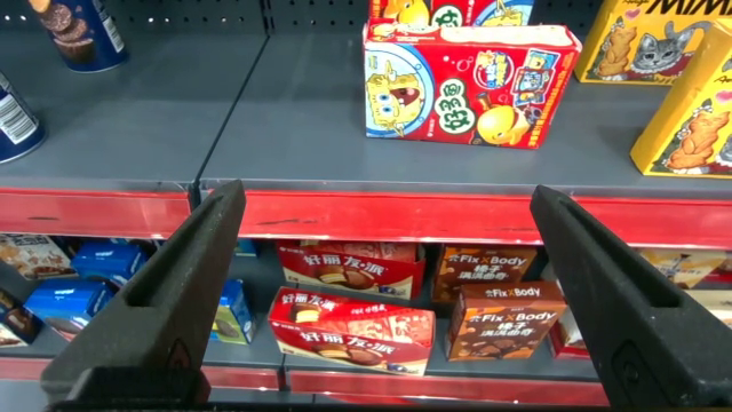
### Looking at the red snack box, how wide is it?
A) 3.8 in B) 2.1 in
A)

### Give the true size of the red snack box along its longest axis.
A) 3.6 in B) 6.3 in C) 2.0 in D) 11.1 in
B)

